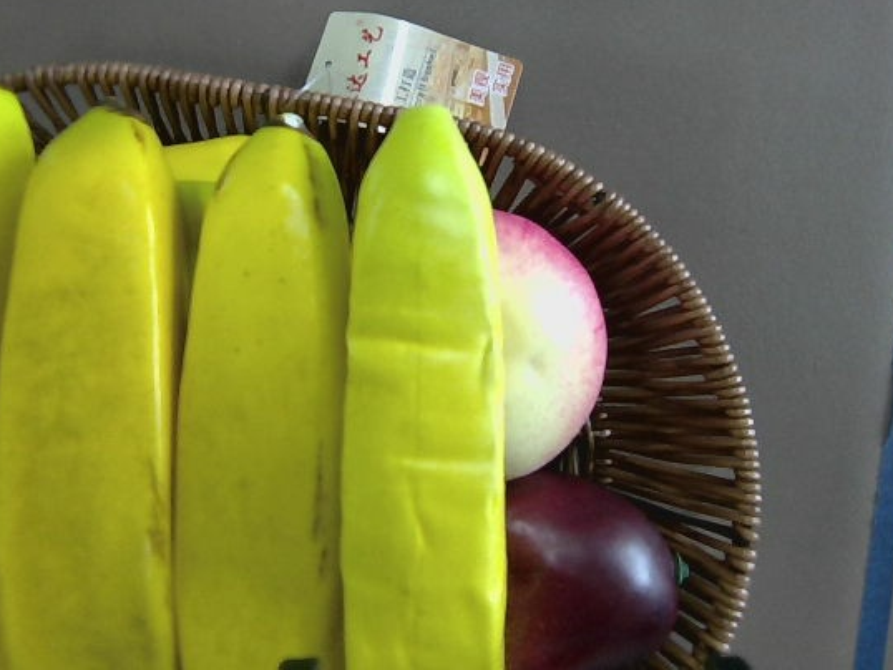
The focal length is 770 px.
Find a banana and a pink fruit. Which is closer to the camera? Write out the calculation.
Banana: pixel (92, 342), depth ≈ 16.6 cm
Pink fruit: pixel (553, 309), depth ≈ 19.4 cm
Depths: 16.6 < 19.4
Answer: banana
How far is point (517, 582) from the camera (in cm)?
20.4
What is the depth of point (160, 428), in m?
0.17
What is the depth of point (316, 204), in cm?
17.8
